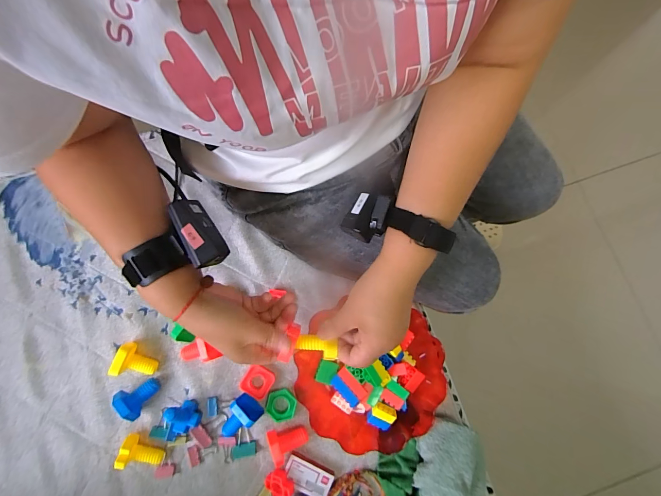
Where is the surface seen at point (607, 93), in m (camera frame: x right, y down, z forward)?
(1.226, -0.682, 1.481)

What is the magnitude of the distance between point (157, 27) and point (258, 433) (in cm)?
48.8

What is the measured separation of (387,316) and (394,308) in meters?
0.010

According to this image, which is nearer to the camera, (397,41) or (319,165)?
(397,41)

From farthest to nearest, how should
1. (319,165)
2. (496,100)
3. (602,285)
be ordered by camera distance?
1. (602,285)
2. (319,165)
3. (496,100)

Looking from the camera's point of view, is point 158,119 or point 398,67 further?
point 398,67

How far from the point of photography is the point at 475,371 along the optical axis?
130.2 cm

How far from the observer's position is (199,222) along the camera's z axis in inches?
12.65

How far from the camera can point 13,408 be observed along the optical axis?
1.520 feet

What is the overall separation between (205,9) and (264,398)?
0.461 meters

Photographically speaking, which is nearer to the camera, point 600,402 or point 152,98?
point 152,98

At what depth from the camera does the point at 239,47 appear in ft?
0.517

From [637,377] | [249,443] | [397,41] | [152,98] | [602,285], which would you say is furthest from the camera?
[602,285]

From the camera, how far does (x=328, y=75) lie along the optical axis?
0.611 ft

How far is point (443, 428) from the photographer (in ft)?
1.450

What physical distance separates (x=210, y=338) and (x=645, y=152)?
1729mm

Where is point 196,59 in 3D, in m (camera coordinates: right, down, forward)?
(-0.061, -0.086, 0.152)

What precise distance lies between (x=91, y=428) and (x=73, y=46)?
20.82 inches

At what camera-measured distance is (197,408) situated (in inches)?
18.46

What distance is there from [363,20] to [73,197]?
27.2 cm

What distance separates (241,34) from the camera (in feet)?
0.510

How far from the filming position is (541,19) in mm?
224

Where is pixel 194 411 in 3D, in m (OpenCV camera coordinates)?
(-0.198, 0.238, 0.466)
